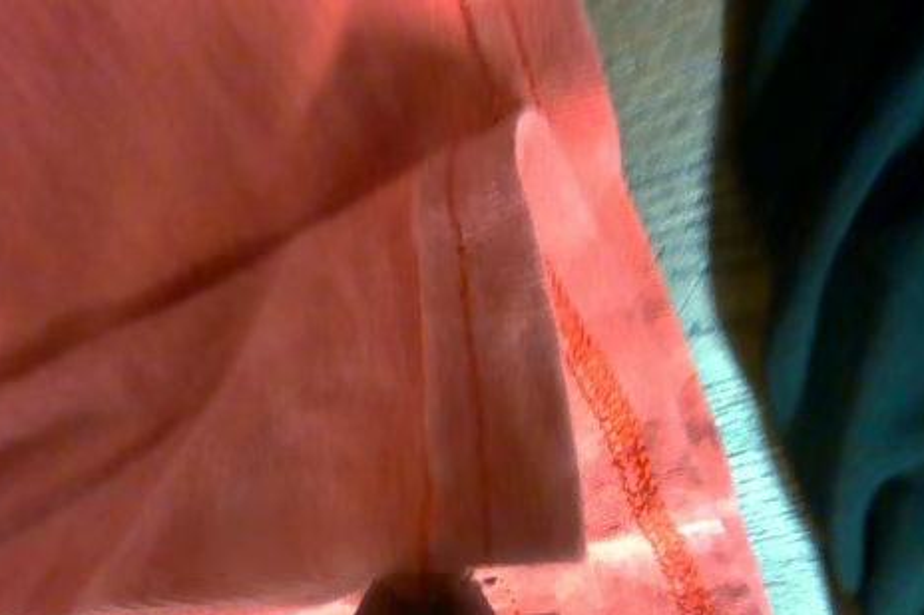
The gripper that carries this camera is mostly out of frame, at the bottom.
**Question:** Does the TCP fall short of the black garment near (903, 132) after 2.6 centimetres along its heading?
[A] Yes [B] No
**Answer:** B

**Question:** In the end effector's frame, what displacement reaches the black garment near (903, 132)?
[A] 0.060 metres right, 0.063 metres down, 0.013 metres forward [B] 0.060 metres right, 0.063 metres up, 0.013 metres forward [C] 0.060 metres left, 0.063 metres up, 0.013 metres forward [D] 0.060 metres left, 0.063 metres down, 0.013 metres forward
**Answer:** B

